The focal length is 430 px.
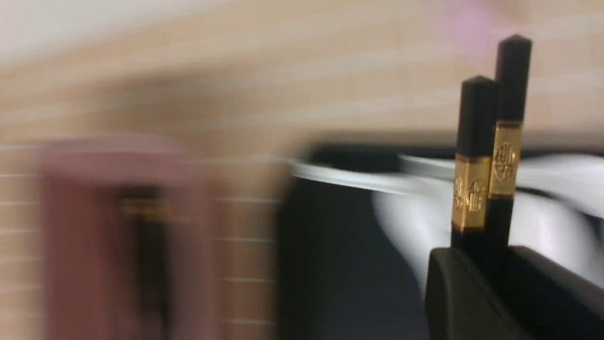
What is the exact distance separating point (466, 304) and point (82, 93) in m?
0.587

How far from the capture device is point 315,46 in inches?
16.14

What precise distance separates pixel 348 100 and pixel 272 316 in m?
0.215

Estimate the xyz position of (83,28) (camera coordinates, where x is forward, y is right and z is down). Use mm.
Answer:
(527, -269, -179)

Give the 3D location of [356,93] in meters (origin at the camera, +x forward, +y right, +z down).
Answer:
(0.388, 0.049, -0.073)

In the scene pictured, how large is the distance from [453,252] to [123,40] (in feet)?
1.757

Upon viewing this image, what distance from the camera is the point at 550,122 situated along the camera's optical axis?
0.312 m

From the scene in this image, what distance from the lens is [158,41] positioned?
51.3 cm

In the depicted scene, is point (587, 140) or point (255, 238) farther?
point (255, 238)

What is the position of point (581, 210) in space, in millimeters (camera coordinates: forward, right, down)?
(284, 185, 24)

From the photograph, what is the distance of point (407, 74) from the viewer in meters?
0.366

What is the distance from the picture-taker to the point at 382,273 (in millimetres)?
360

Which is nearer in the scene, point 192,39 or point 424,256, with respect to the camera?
point 424,256

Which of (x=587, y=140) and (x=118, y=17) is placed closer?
(x=587, y=140)

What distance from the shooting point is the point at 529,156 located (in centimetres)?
30.8

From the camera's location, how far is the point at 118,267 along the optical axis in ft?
1.583

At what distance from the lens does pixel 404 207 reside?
1.153 ft

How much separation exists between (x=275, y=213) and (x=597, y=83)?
0.914 ft

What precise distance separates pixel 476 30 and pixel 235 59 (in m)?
0.240

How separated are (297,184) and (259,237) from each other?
0.067m

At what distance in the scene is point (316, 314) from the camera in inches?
15.04
